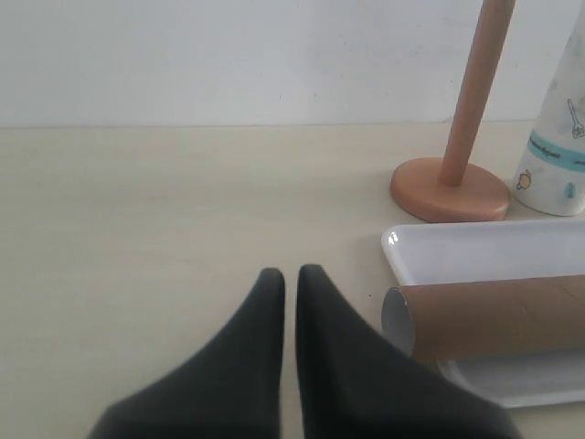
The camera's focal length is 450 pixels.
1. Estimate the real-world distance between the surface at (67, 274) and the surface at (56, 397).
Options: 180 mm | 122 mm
122 mm
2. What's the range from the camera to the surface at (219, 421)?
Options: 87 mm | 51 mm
51 mm
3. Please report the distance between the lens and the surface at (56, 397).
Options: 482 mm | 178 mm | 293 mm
293 mm
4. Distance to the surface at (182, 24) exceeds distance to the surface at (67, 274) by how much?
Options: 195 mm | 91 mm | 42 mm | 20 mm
195 mm
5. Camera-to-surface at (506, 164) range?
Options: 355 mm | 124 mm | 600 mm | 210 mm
600 mm
